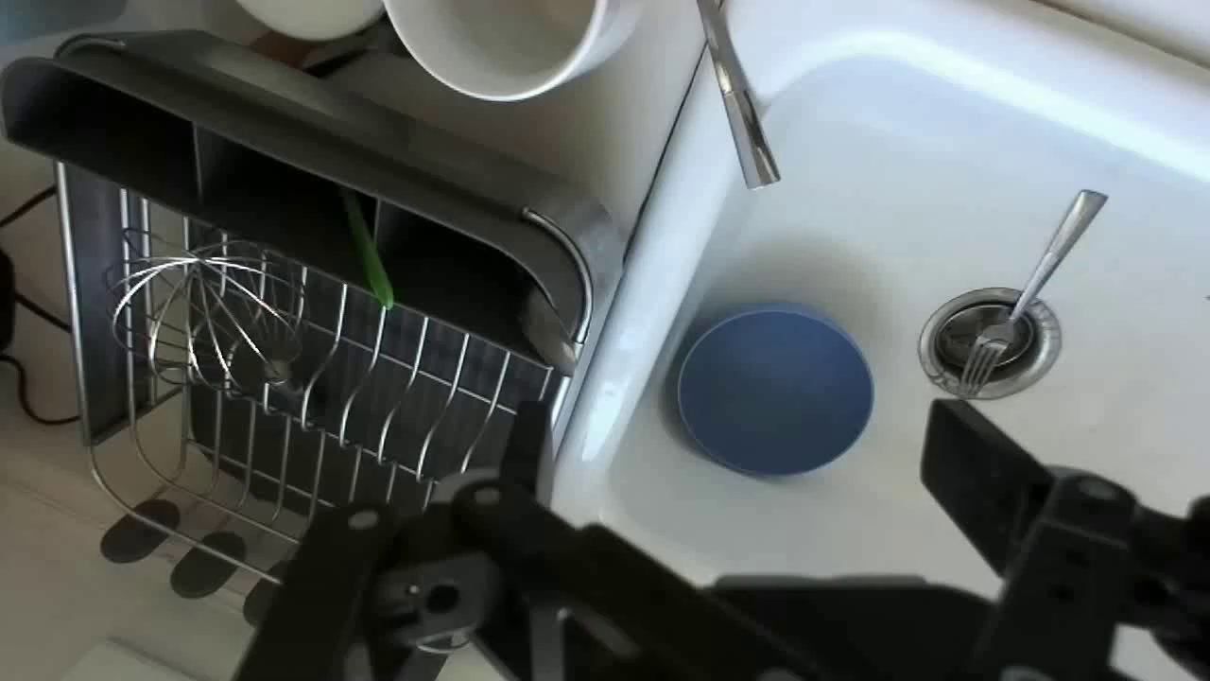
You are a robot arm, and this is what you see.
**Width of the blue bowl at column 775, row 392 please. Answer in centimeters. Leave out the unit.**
17.5

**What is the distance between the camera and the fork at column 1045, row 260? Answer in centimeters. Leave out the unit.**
57.3

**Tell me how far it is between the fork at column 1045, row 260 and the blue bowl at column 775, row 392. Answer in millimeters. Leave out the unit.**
244

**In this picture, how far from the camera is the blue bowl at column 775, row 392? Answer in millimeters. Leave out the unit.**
621

